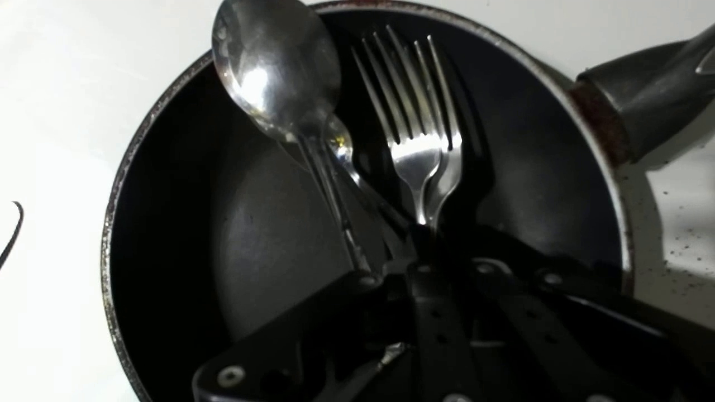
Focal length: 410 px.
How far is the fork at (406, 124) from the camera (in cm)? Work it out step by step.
Real span ≈ 2.2 cm
Endpoints: (384, 133), (433, 115)
Span in pixels = √((433 - 384)² + (133 - 115)²) = 52 px
Distance from the camera = focal length · real span / span in pixels = 410 · 2.2 / 52 = 17.3 cm
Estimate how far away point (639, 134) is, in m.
0.160
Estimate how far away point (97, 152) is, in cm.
20.4
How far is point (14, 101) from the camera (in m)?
0.208
